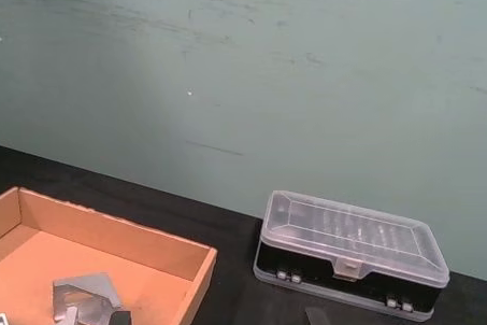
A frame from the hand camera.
Please estimate the real-world length of the box near column 359, row 256, taking its longest visible dimension.
A: 9.8 cm
B: 15.4 cm
C: 6.3 cm
-> B
